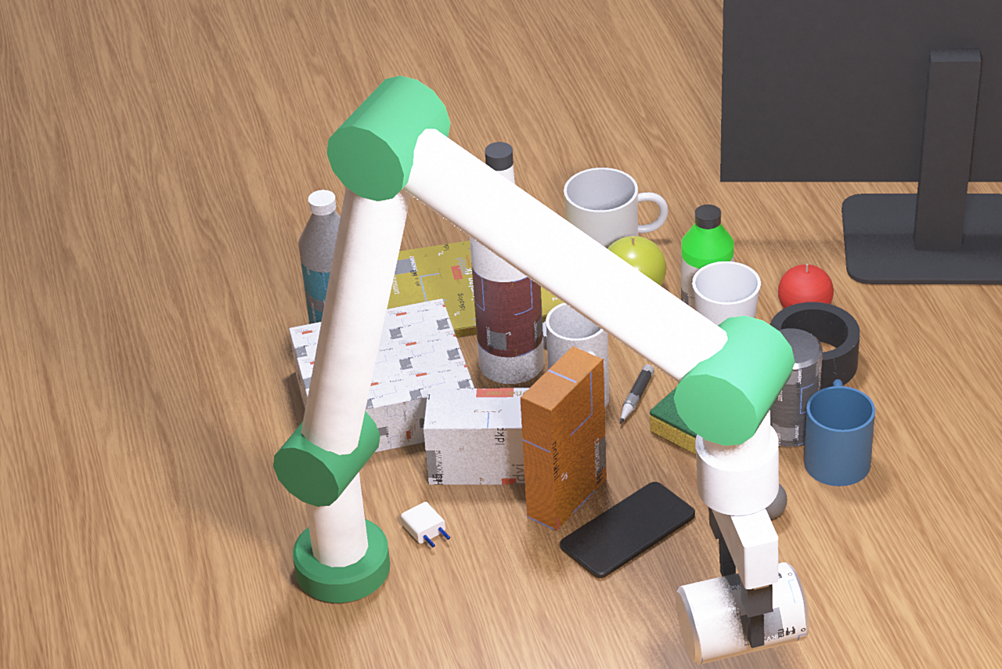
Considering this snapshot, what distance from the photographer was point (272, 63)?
10.146 ft

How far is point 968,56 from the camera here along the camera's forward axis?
252.2 centimetres

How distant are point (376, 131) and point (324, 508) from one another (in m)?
0.514

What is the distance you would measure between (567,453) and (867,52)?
605mm

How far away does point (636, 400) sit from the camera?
2511 mm

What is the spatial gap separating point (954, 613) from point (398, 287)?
796mm

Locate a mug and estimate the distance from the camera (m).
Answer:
(839, 435), 2.360 m

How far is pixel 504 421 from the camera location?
2387mm

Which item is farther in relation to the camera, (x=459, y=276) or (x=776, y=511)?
(x=459, y=276)

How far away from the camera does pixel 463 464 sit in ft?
7.931

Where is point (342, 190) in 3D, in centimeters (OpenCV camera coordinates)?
(-20.3, -18.4, 285.8)

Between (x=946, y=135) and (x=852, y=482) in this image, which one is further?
(x=946, y=135)

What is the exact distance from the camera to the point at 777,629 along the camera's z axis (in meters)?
2.059

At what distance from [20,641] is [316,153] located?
2.862 feet

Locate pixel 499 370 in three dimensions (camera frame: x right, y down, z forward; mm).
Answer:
(-2, 41, 2550)

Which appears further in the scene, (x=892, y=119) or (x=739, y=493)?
(x=892, y=119)

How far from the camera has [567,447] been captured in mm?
2324

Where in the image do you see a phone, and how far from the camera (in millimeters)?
[627, 529], 2361 millimeters

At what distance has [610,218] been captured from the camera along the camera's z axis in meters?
2.668
